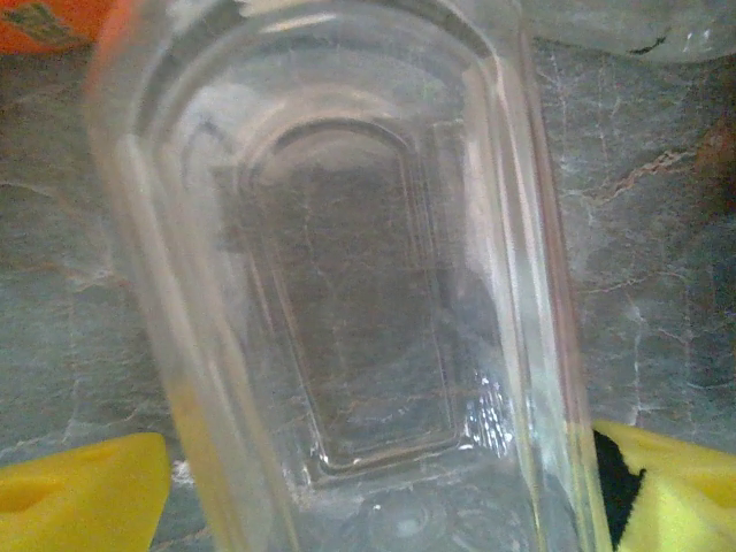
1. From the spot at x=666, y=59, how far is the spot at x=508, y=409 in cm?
9.4
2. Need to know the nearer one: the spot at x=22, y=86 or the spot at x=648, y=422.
spot at x=22, y=86
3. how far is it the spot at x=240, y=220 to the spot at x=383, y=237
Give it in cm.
3.4
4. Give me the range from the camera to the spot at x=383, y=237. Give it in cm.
10.8
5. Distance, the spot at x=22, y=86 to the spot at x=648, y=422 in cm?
17.3
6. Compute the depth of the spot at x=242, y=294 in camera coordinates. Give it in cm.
10.7
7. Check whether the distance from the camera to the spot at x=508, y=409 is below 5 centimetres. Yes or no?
No
